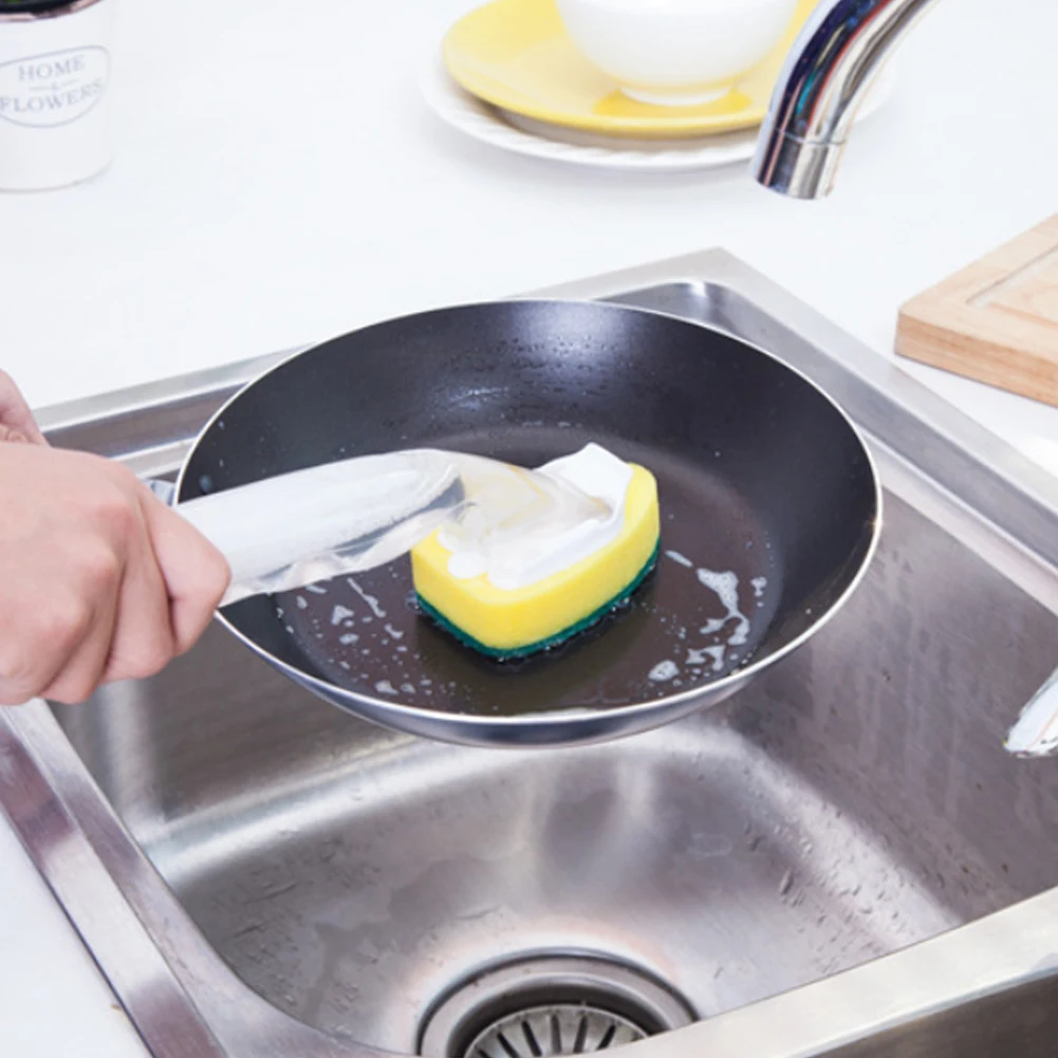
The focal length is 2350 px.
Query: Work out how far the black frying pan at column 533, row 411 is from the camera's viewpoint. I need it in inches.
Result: 36.3 inches.
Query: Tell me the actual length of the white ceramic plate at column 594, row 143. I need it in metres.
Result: 0.204 metres.
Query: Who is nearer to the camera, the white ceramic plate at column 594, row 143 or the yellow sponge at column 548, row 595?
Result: The yellow sponge.
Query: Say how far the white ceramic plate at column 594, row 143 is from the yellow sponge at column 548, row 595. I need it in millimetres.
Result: 346 millimetres.
